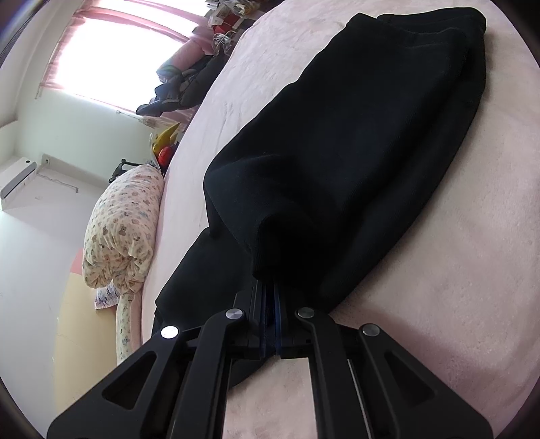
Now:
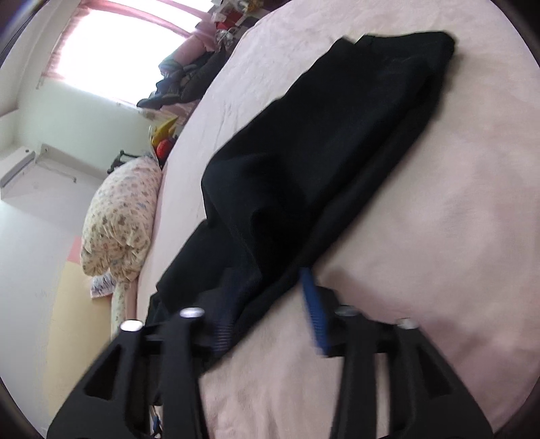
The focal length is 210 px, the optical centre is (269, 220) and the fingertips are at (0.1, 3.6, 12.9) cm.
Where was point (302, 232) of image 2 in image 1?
[327, 245]
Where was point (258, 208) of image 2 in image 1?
[267, 214]
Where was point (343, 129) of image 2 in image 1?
[370, 114]
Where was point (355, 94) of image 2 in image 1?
[379, 73]
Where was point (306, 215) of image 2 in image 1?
[331, 222]
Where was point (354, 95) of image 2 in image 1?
[378, 74]
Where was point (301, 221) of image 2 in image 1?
[325, 231]
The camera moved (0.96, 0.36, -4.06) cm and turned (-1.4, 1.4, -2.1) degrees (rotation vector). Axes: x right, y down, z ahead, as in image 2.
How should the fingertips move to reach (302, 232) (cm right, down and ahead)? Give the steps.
In image 1: (327, 245)
Lens distortion: too large to triangulate
Estimated depth ~ 14.7 cm
Right of the camera = (x - centre x) * depth / focal length = (302 - 269) * 14.7 / 210 = 2.3 cm
Down from the camera = (y - centre y) * depth / focal length = (232 - 220) * 14.7 / 210 = 0.8 cm
From the fingertips = (right, down, depth) - fingertips = (2.3, 0.8, 14.7) - (0.1, 3.6, 12.9) = (2.2, -2.8, 1.8) cm
If I closed now, would that point be between the fingertips? no
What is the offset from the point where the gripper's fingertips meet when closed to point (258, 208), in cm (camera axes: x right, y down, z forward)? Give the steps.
In image 1: (267, 214)
Lens distortion: small
Without the rotation = (267, 214) rotated by (1.4, -1.4, 2.1) degrees = (262, 209)
Parallax in x = 262 - 258 = 4 px, too small to triangulate
Estimated depth ~ 13.8 cm
Right of the camera = (x - centre x) * depth / focal length = (258 - 269) * 13.8 / 210 = -0.7 cm
Down from the camera = (y - centre y) * depth / focal length = (208 - 220) * 13.8 / 210 = -0.8 cm
From the fingertips = (right, down, depth) - fingertips = (-0.7, -0.8, 13.8) - (0.1, 3.6, 12.9) = (-0.8, -4.4, 0.9) cm
If I closed now, would that point be between the fingertips? no
